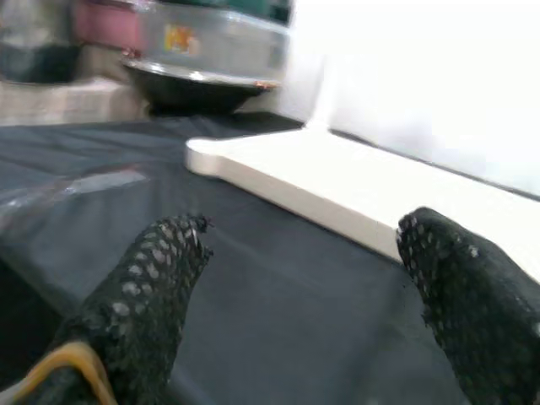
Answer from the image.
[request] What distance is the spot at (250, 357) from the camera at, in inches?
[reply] 7.8 in
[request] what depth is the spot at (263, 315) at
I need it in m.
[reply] 0.232 m
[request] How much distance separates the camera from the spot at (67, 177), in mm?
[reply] 352 mm
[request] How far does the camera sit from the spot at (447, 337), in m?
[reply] 0.076 m
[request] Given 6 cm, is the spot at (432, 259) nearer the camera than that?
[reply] no
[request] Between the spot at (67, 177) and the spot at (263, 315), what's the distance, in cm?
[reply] 25.7 cm
